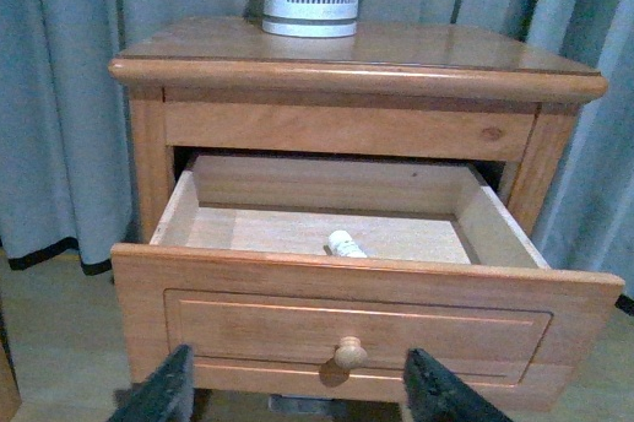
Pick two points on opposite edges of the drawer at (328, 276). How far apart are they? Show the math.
True span ~ 36.4 cm
Endpoints: (113, 264), (618, 294)
Apparent span = sqrt((618 - 113)**2 + (294 - 264)**2) = 506 px
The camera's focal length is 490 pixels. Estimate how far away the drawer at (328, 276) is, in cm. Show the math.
Depth = focal length * true span / apparent span = 490 * 36.4 / 506 = 35.2 cm
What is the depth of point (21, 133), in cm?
84.5
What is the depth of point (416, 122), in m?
0.483
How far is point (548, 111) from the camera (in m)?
0.466
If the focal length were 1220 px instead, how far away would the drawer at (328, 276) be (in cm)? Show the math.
Depth = focal length * true span / apparent span = 1220 * 36.4 / 506 = 87.8 cm
